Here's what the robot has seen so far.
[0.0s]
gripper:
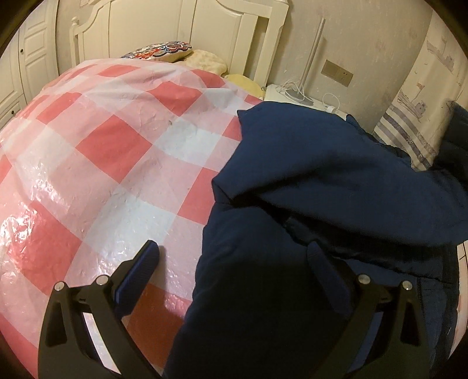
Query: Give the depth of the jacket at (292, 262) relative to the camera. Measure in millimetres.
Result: Approximately 103 mm
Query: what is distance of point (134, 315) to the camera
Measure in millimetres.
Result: Approximately 82 mm
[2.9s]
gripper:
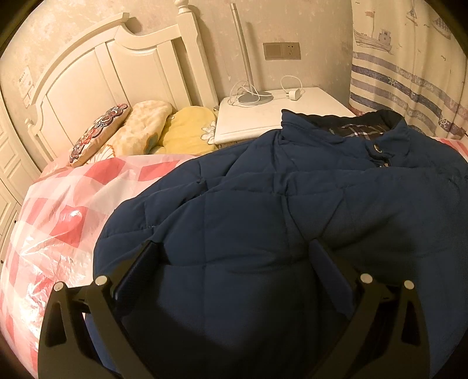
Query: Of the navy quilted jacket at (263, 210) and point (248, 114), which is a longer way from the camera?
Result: Point (248, 114)
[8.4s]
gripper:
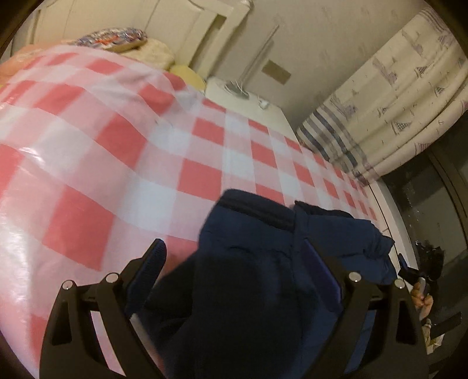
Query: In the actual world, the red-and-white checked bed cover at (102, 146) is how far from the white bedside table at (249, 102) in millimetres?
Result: Approximately 871 mm
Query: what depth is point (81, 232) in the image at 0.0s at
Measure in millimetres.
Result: Approximately 89 mm
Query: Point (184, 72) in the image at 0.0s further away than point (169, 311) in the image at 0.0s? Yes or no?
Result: Yes
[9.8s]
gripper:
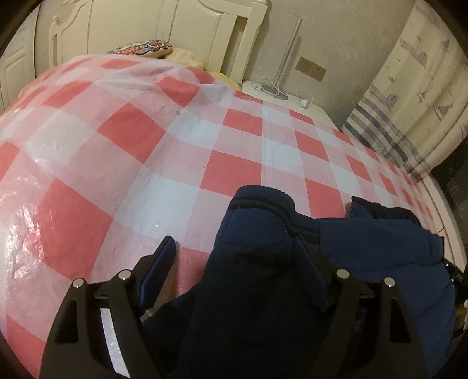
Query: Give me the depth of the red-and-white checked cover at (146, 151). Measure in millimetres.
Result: Approximately 150 mm
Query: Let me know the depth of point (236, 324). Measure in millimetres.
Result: Approximately 78 mm
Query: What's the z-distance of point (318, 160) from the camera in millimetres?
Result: Approximately 244 mm
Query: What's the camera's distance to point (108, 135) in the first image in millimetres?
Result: Approximately 129 mm
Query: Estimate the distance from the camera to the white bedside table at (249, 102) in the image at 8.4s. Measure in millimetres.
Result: Approximately 868 mm
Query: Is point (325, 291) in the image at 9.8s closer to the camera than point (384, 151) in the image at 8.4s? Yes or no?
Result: Yes
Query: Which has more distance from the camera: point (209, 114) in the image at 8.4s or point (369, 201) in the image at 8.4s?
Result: Point (369, 201) in the image at 8.4s
